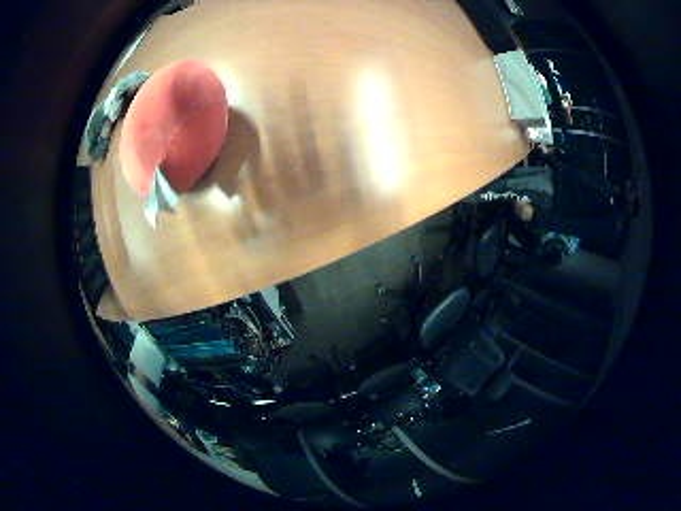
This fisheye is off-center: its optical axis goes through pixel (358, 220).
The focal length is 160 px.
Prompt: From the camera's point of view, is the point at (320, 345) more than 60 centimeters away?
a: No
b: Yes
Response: b

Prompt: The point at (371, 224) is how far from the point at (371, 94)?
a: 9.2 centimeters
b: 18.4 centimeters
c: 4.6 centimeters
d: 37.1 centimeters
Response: b

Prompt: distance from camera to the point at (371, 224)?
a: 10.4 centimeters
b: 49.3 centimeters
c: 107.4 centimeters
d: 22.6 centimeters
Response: d

